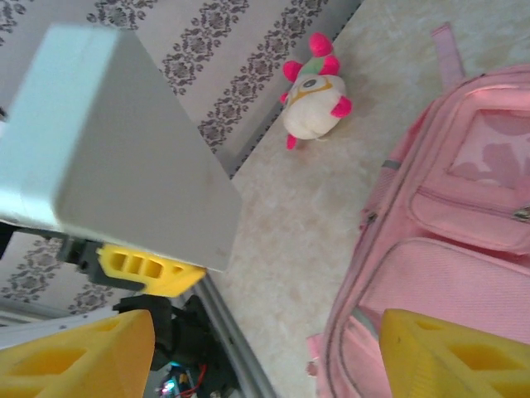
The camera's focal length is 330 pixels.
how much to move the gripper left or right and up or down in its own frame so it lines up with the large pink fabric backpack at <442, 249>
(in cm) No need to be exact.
The alignment correction needed for the large pink fabric backpack at <442, 249> in the gripper's own frame is 15 centimeters right and 8 centimeters down.

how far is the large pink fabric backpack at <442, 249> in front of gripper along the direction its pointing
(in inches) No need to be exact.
Along where the gripper points, the separation between its tips and the large pink fabric backpack at <442, 249> is 6 inches.

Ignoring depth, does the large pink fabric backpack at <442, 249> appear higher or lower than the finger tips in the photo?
The large pink fabric backpack at <442, 249> is higher in the photo.

